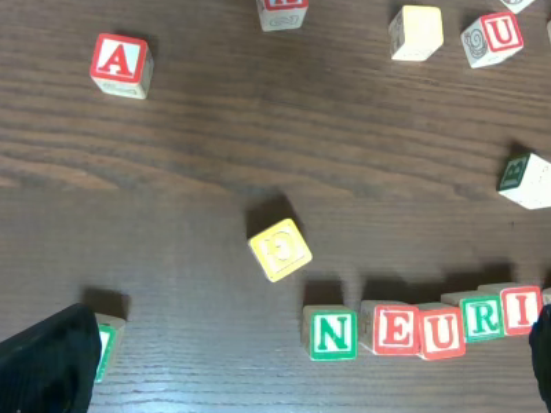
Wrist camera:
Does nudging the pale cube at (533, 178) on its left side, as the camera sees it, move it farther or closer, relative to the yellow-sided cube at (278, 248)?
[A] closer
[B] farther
[B] farther
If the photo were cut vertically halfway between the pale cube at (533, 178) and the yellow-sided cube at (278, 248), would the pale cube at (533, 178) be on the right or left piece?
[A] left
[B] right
[B] right
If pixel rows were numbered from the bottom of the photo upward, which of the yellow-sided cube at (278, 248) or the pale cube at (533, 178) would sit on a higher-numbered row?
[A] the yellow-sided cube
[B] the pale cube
[B] the pale cube
